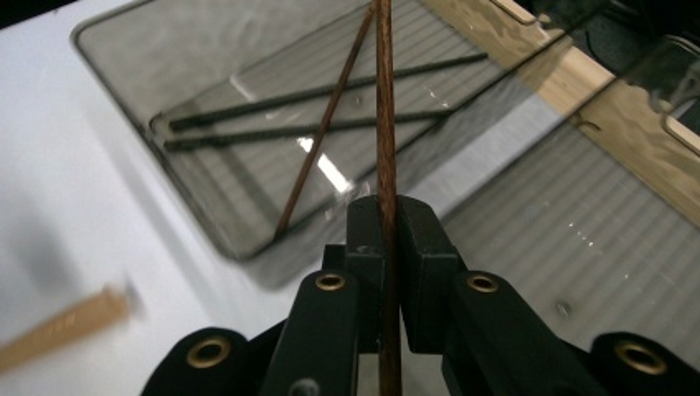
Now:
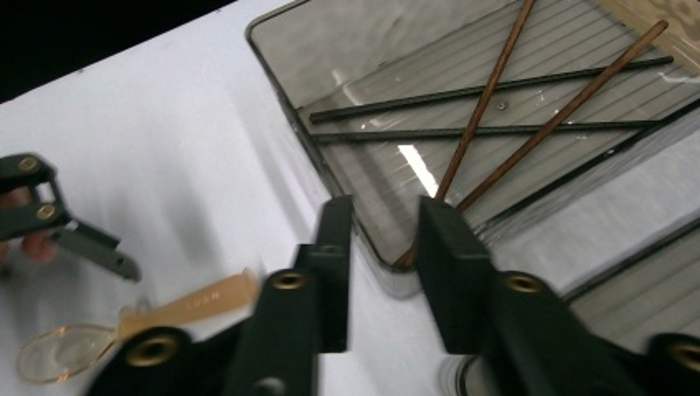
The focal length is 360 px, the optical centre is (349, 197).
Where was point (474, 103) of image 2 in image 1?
[329, 100]
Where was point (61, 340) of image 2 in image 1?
out of view
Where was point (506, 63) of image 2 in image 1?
[353, 64]
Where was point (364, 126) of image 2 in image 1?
[228, 128]
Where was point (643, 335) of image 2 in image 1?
hidden
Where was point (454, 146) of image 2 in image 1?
[316, 140]
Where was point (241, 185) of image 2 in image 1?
[99, 200]
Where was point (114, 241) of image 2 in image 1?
moved
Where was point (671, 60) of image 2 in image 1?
[486, 55]
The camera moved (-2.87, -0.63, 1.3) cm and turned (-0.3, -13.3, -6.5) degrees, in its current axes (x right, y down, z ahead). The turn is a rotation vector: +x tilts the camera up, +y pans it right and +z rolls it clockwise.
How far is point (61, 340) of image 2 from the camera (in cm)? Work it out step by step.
Same point in image 1: out of view, so can't triangulate
Estimated depth ≈ 21.1 cm
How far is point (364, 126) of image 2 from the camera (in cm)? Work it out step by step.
Same point in image 1: (228, 128)
Lens distortion: small
Corrected for the turn = (228, 128) rotated by (0.3, 13.3, 6.5) degrees = (324, 121)
Parallax in x = 324 − 364 = -40 px
Pixels from centre = 324 − 349 = -25 px
Depth = (focal length × move right − pixels from centre × move ahead) ÷ parallax = (360 × (-2.87) − (-25) × 1.3) ÷ (-40) = (-1033.2 − (-32.5)) ÷ (-40) = -1000.7 ÷ (-40) = 25.0 cm
